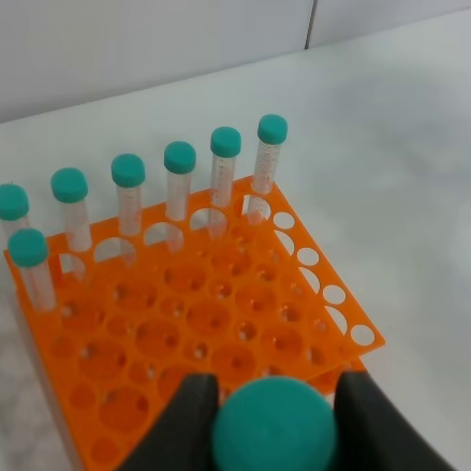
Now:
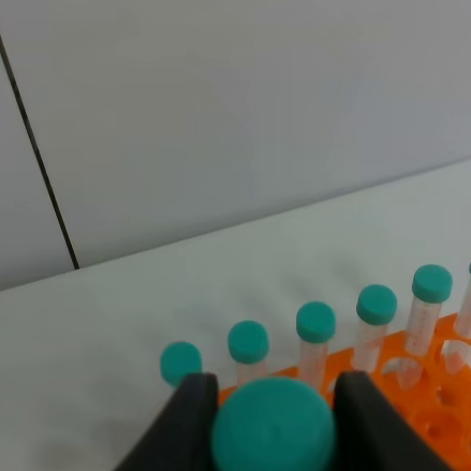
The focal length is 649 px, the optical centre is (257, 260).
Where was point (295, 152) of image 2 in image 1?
[122, 39]
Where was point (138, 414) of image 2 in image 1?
out of view
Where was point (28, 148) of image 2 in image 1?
out of view
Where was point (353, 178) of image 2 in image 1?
[179, 68]
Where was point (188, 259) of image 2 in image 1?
[23, 135]
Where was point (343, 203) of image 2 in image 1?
[170, 90]
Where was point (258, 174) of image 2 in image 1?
[87, 57]
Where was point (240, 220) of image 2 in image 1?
[74, 103]
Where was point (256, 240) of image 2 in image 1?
[89, 120]
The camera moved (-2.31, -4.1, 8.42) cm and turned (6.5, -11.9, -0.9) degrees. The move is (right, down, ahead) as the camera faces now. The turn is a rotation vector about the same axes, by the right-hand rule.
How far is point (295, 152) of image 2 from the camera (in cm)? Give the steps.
Match in image 1: (122, 39)
Lens distortion: small
Corrected for the turn = (122, 39) rotated by (-6.5, 11.9, 0.9) degrees = (264, 121)
Shift in x = 264 - 295 = -31 px
Pixels from centre = 264 - 257 = 7 px
Depth = (focal length × move right - pixels from centre × move ahead) / shift = (649 × (-2.31) - 7 × 8.42) / (-31) = (-1499.19 - 58.94) / (-31) = -1558.13 / (-31) = 50.3 cm
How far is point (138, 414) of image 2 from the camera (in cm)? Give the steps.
Match in image 1: out of view, so can't triangulate
Estimated depth ≈ 41.5 cm
